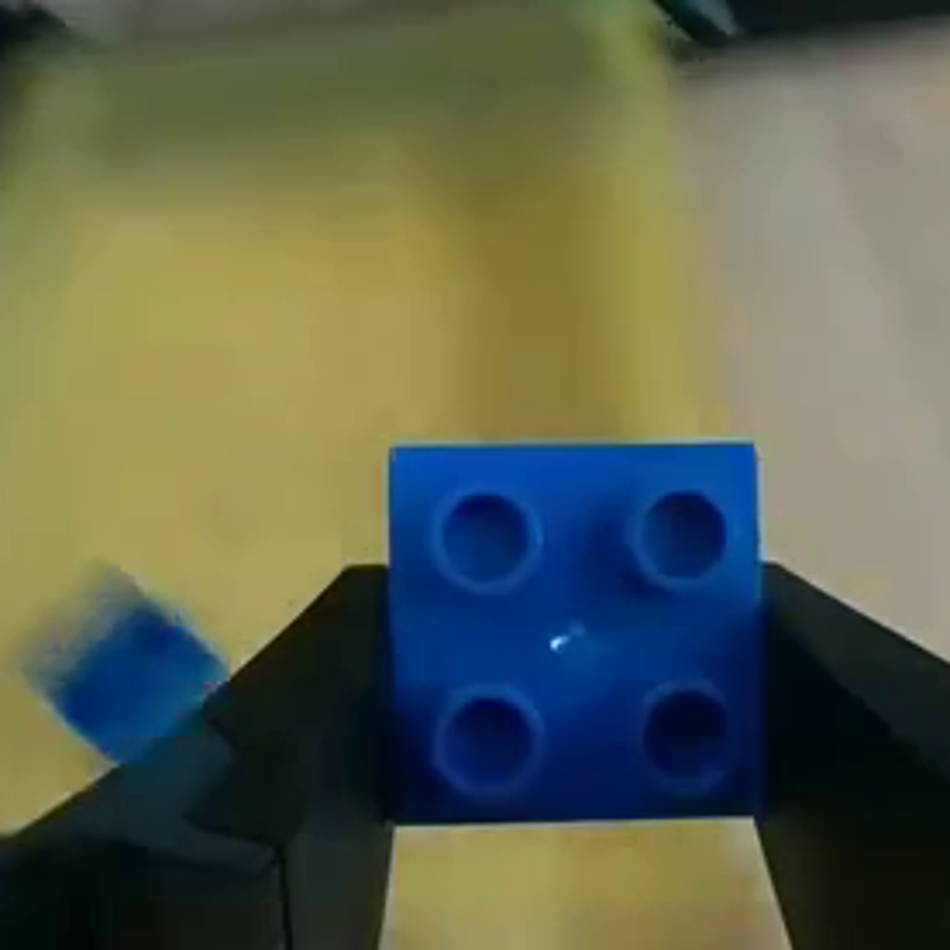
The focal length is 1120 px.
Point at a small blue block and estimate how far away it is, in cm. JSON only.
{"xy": [132, 676], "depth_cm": 25.3}
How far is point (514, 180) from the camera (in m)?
0.364
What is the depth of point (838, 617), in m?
0.092
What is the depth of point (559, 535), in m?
0.092
